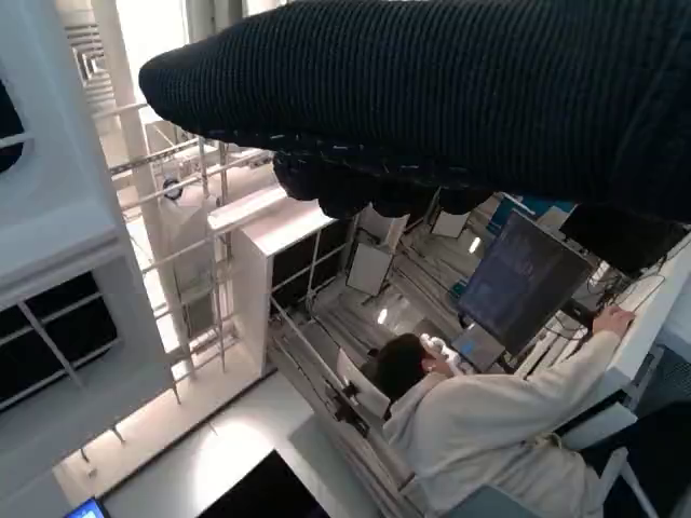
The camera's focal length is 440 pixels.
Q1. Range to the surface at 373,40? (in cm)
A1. 6.1

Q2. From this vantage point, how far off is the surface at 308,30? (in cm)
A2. 6.6

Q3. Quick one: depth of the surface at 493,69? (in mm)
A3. 55

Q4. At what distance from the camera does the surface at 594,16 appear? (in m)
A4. 0.050

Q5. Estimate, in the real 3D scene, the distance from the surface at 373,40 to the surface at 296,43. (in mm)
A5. 13

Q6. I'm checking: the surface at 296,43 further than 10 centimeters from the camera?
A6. nope

